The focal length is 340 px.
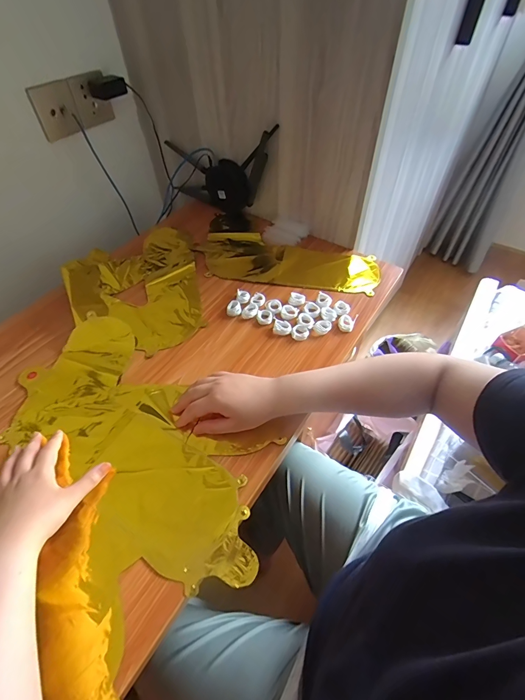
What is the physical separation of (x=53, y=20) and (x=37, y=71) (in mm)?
101

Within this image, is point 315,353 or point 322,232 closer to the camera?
point 315,353

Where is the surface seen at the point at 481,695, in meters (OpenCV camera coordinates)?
(0.116, 0.184, 0.179)

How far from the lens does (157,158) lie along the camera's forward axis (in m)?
0.883

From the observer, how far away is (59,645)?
33.8 centimetres

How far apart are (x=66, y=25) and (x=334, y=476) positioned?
3.432 feet

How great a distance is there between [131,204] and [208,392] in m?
0.803

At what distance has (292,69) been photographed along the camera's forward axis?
0.563 m

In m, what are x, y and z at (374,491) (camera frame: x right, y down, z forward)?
(0.209, 0.263, 0.625)

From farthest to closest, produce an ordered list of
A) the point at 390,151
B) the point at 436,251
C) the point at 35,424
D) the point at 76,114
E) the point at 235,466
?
1. the point at 436,251
2. the point at 390,151
3. the point at 76,114
4. the point at 35,424
5. the point at 235,466

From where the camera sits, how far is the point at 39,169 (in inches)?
33.87

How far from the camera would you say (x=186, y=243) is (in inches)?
30.35

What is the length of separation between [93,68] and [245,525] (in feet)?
3.972

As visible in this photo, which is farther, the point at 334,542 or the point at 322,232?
the point at 322,232

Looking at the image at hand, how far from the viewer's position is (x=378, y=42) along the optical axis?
1.545 ft

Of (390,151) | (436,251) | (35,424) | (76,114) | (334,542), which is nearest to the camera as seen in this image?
(35,424)

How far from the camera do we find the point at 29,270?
99.4 centimetres

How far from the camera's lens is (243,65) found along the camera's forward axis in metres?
0.594

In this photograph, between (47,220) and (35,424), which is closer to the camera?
(35,424)

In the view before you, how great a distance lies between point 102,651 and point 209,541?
13.8 cm

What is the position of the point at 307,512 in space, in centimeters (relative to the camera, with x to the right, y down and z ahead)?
(8.2, 29.9, 61.9)

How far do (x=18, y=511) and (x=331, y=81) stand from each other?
0.732 m

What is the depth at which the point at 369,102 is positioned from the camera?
531 mm
